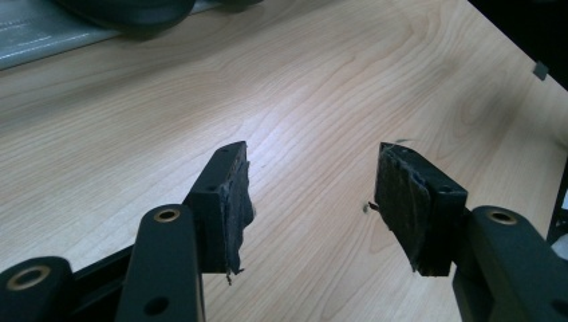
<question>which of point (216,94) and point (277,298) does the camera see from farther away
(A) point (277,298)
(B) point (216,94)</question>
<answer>B</answer>
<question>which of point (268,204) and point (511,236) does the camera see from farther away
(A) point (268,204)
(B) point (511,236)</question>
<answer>A</answer>
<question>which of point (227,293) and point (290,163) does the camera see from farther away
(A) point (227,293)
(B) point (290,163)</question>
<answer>B</answer>
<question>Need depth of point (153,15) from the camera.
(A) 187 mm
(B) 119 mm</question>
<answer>A</answer>
